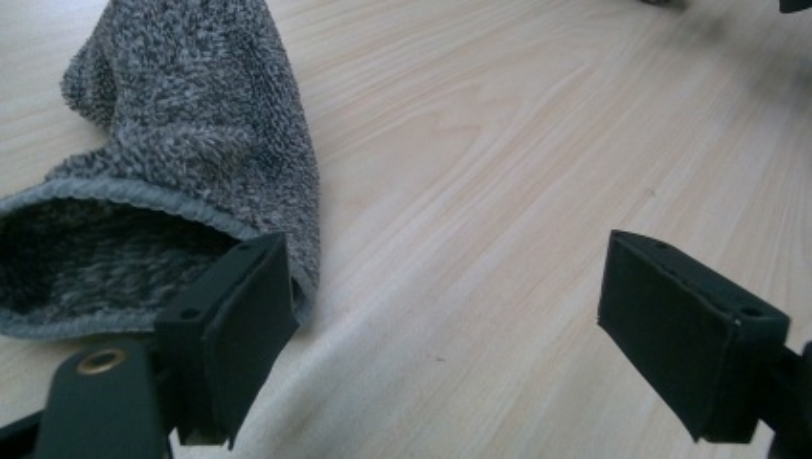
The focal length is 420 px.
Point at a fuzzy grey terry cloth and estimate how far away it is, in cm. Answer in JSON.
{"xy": [198, 180], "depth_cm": 10.4}
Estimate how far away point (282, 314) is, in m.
0.089
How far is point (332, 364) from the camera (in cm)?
13.9
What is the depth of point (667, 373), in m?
0.076
